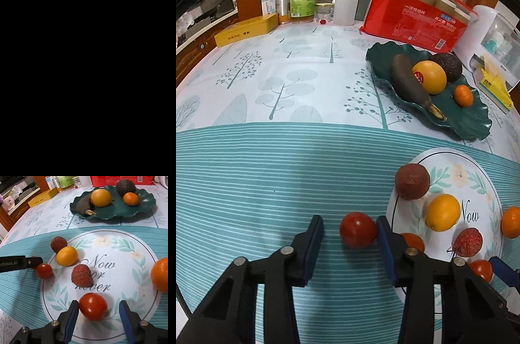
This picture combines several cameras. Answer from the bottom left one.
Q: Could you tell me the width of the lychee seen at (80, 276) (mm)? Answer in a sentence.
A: I'd say 28 millimeters.
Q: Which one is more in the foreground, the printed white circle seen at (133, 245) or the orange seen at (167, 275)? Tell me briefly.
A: Looks like the orange.
